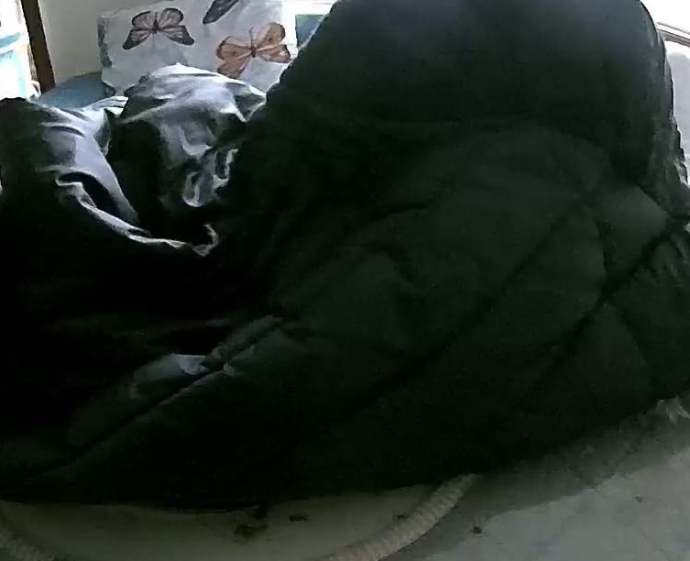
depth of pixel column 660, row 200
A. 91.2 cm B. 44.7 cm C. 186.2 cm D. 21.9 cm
D

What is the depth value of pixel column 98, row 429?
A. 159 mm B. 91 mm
A

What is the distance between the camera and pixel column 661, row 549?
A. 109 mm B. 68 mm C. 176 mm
C

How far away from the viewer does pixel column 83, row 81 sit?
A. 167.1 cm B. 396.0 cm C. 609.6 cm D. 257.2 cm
A

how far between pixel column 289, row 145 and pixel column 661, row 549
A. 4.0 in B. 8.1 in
B

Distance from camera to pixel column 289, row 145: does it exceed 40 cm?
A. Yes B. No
B

